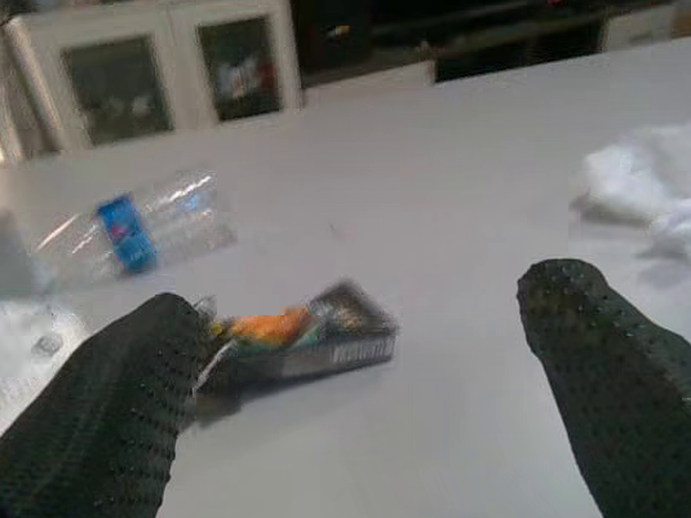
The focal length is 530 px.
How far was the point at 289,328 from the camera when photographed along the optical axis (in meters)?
0.224

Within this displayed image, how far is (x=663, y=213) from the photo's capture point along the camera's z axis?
0.300m

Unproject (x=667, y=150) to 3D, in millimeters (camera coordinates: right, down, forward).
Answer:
(214, -72, 354)

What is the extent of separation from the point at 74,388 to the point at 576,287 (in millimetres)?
75

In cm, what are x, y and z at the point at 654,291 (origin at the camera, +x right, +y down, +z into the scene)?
(16.3, 1.7, 27.9)

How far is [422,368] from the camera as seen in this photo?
0.807ft

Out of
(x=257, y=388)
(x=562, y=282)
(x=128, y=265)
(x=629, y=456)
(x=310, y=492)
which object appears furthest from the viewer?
(x=128, y=265)

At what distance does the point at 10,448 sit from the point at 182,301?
0.124ft

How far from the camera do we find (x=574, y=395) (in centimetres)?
8.0

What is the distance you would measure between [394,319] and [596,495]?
0.209m

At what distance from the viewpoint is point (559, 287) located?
0.287ft

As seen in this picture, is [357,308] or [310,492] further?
[357,308]

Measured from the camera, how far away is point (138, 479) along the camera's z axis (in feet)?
0.230

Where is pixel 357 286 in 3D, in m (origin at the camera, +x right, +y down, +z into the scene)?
(0.007, 0.017, 0.316)

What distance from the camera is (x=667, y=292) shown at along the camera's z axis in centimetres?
27.7

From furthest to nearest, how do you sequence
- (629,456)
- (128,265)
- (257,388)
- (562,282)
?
(128,265) > (257,388) > (562,282) > (629,456)

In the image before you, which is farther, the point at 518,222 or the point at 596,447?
the point at 518,222

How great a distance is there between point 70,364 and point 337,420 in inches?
6.48

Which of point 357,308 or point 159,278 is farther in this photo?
point 159,278

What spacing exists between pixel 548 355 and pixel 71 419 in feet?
0.241

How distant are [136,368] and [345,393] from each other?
0.173 metres

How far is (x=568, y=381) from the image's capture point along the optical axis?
82 mm

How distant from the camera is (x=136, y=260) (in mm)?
348
